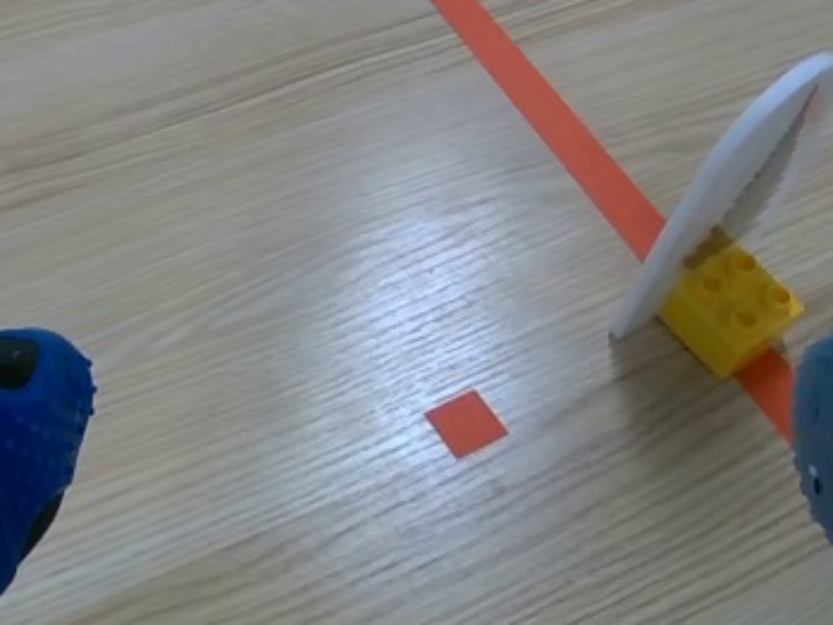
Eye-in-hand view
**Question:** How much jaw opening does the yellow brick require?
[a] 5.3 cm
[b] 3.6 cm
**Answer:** [b] 3.6 cm

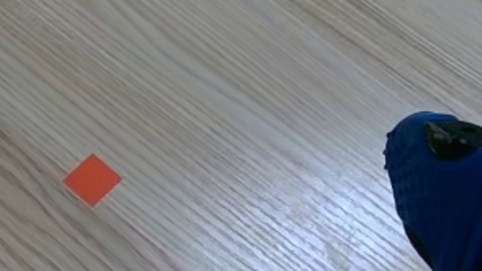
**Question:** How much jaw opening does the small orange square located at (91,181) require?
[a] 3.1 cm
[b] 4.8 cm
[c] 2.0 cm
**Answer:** [c] 2.0 cm

